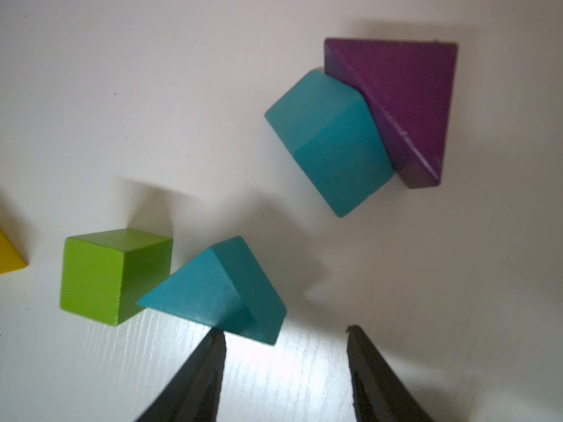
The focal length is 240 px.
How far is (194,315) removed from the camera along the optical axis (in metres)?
0.090

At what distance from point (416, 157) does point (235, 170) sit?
7.5cm

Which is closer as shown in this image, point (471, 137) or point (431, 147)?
point (431, 147)

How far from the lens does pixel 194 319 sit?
0.091 metres

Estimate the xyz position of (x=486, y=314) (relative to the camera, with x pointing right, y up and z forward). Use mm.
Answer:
(86, -40, 99)

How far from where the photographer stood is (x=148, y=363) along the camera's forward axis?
12.6cm

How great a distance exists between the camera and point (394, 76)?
0.073 meters

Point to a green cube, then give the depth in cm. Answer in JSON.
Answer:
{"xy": [115, 274], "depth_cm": 9.5}

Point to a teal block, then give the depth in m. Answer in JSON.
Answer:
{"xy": [334, 146], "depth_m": 0.082}

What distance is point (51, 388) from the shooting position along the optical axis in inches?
5.33

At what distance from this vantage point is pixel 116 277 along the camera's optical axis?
0.313 ft

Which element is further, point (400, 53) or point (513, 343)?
point (513, 343)

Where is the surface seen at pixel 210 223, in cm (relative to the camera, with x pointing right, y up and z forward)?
(-3.5, -0.6, 11.7)

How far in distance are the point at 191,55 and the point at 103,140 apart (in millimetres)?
62

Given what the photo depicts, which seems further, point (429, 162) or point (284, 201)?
point (284, 201)

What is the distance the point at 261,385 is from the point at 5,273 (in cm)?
15.9

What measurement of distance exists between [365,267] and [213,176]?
0.267 ft

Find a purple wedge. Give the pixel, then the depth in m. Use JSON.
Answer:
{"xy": [406, 106], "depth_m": 0.073}

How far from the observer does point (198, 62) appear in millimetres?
113

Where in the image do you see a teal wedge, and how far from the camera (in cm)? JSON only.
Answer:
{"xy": [217, 288], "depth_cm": 8.8}

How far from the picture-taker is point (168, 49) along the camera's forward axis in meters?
0.115
